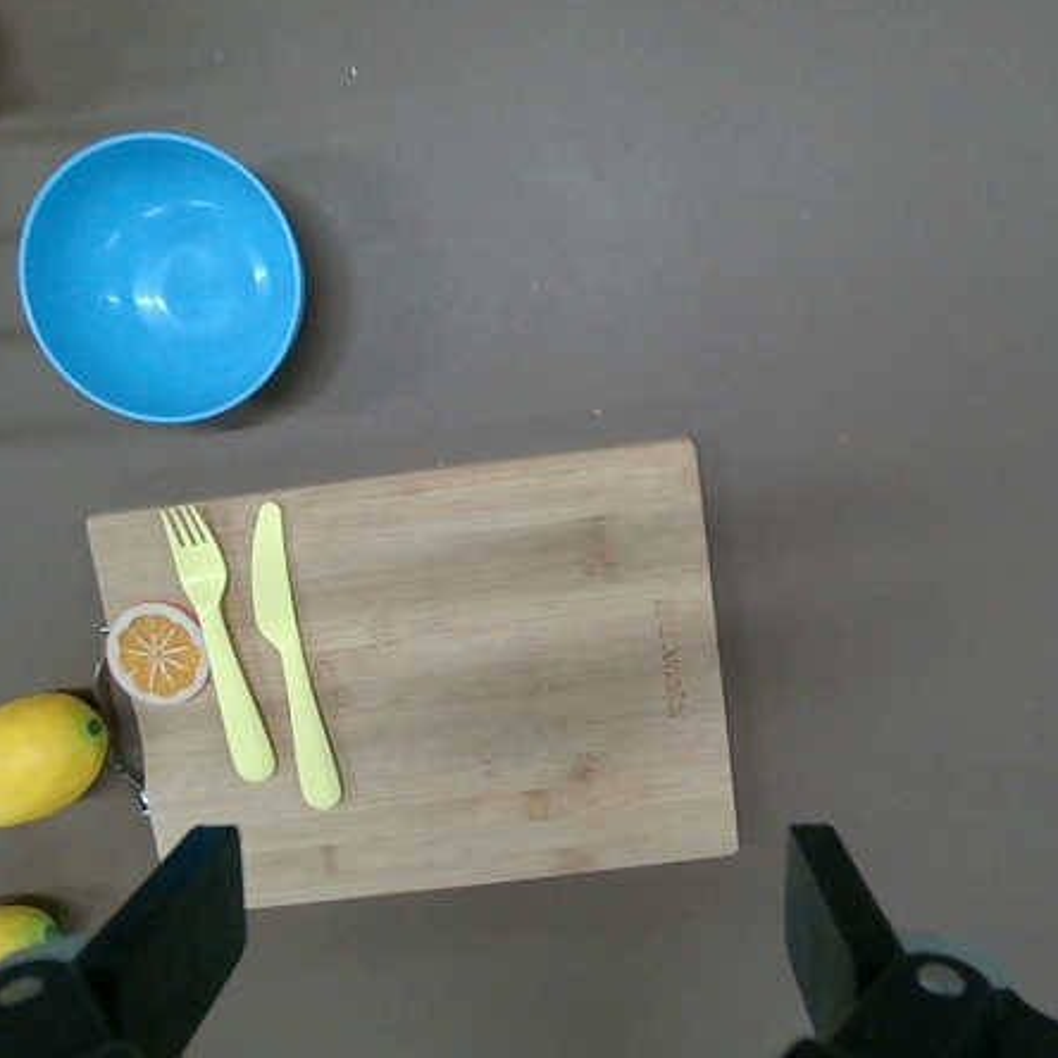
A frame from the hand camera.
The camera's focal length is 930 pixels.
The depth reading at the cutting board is 50.5 centimetres.
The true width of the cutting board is 32.4 centimetres.
